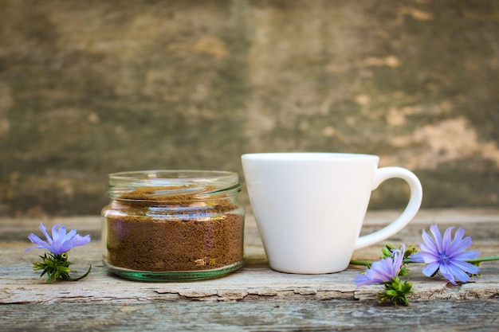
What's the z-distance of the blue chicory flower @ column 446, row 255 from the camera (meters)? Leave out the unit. 0.488
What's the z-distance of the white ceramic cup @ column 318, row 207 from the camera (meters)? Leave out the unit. 0.495
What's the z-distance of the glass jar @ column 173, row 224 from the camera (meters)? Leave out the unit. 0.475
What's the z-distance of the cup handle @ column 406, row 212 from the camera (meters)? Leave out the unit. 0.521
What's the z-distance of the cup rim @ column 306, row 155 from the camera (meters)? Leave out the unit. 0.555
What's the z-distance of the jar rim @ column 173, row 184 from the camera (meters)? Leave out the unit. 0.493
